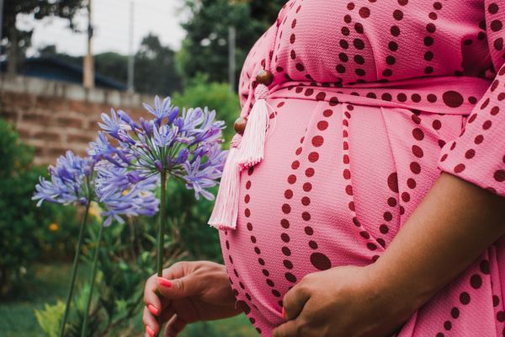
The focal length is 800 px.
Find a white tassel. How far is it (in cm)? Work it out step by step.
Position in the image: (228, 191)
Endpoints: (222, 228), (237, 134)
Size in the image = √((237 - 222)² + (228 - 134)²) = 95 px
True size ≈ 10.5 cm
Distance from the camera = focal length · true size / size in the image = 800 · 10.5 / 95 = 88.4 cm
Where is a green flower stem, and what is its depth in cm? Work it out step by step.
Position in the image: (162, 225)
Endpoints: (160, 276), (164, 171)
Size in the image = √((164 - 160)² + (276 - 171)²) = 105 px
True size ≈ 12.0 cm
Distance from the camera = focal length · true size / size in the image = 800 · 12.0 / 105 = 91.4 cm
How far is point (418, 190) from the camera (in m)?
0.78
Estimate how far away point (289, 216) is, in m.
0.82
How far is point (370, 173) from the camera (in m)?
0.80
